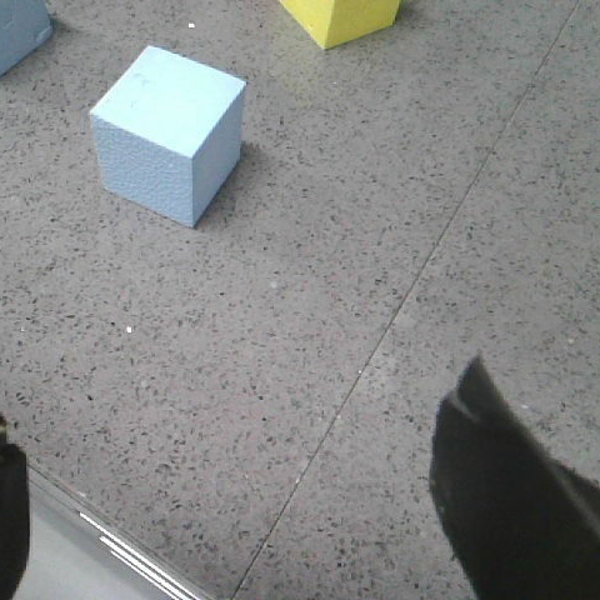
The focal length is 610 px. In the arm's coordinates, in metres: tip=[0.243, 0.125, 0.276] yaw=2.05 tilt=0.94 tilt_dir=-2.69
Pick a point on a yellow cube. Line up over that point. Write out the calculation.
Yellow cube: at (334, 21)
Where the gripper would land: (216, 584)
Gap right in the picture ≈ 0.081 m
Gap up in the picture ≈ 0.330 m
Picture right, in the arm's axes = (cos(yaw), sin(yaw)) = (cos(2.05), sin(2.05)) = (-0.461, 0.887)
Picture up, in the arm's axes = (-sin(yaw), cos(yaw)) = (-0.887, -0.461)
Move = gap right * picture right + gap up * picture up = 0.081 * (-0.461, 0.887) + 0.330 * (-0.887, -0.461) = (-0.330, -0.080) m
Goal = tip + move = (0.243, 0.125) + (-0.330, -0.080) = (-0.087, 0.045) m
Distance to move = sqrt((-0.330)^2 + (-0.080)^2) = 0.340 m
Already lined up (within 0.02 m)? 0.340 >= 0.02, so no
